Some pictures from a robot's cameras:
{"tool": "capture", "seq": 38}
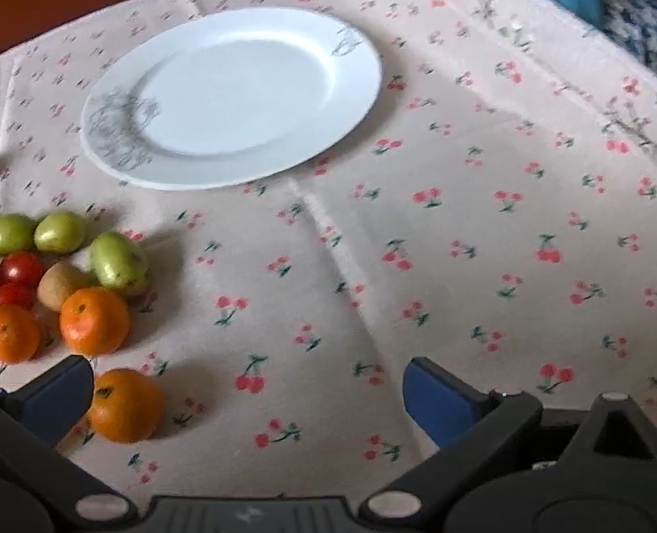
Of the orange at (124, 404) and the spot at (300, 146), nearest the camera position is the orange at (124, 404).
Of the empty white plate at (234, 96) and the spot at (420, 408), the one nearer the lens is the spot at (420, 408).
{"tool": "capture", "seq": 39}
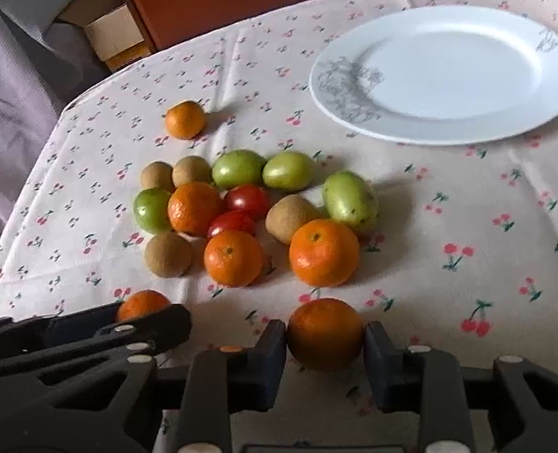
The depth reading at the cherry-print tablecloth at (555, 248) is 16.7 centimetres.
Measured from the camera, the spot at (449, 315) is 16.9 centimetres away.
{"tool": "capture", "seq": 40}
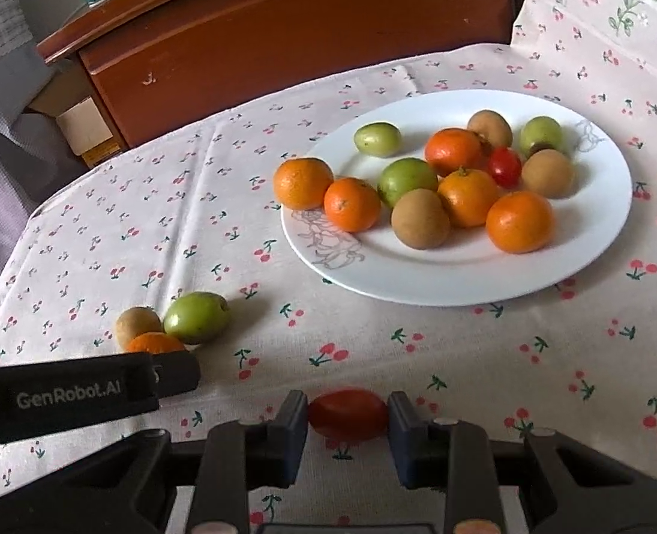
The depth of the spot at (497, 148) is 23.7 centimetres.
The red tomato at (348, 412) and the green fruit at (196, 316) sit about 10.5 centimetres from each other.
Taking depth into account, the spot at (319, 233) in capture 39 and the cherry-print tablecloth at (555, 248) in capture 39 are 11.4 centimetres apart.
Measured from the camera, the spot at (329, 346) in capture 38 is 21.0 centimetres away.
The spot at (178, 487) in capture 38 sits 17.6 centimetres from the camera.
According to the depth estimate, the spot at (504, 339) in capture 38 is 20.5 centimetres from the camera.
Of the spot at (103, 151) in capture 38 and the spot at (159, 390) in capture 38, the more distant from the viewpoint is the spot at (103, 151) in capture 38.
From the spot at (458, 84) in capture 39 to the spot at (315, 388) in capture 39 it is 22.6 centimetres.
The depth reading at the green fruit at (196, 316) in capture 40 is 21.2 centimetres.
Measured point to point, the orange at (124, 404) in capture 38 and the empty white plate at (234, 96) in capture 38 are 22.0 centimetres apart.
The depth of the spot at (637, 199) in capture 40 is 20.6 centimetres.
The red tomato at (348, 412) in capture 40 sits 13.8 centimetres from the camera.
